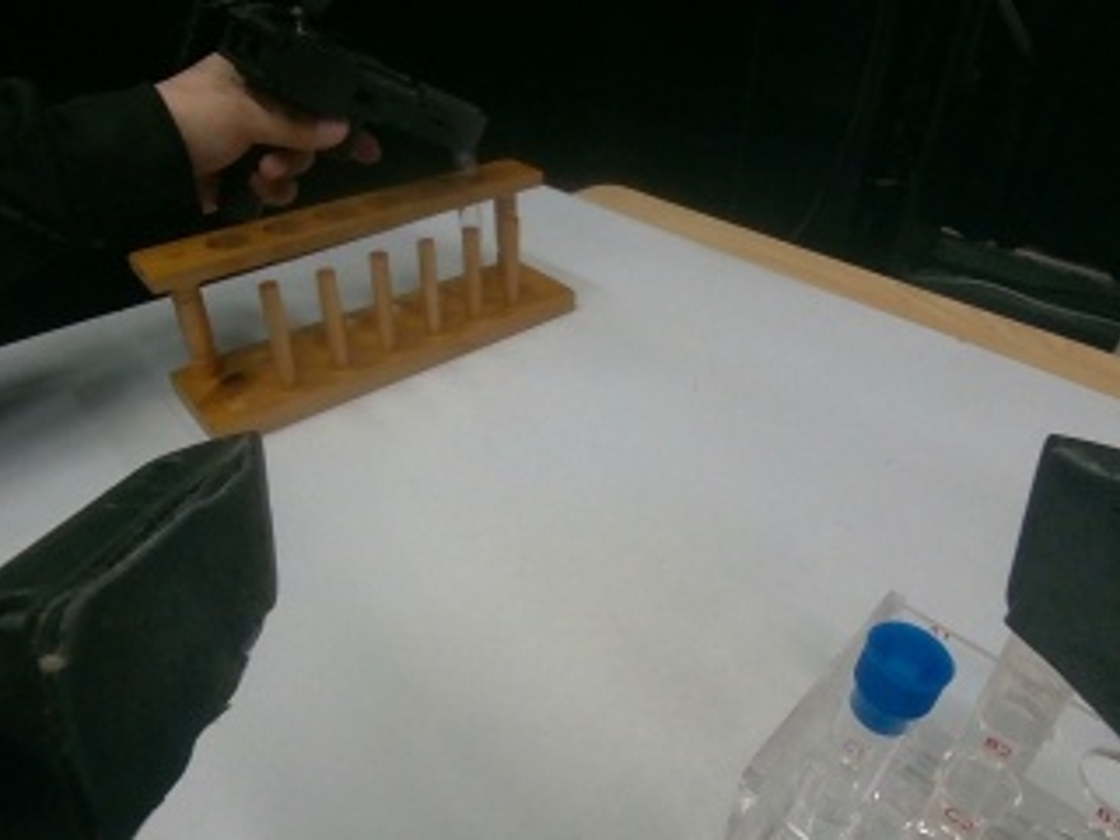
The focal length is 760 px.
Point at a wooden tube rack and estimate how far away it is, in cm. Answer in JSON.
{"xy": [257, 386], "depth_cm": 40.5}
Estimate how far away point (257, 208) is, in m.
0.432
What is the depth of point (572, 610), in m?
0.303
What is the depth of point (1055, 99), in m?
1.866
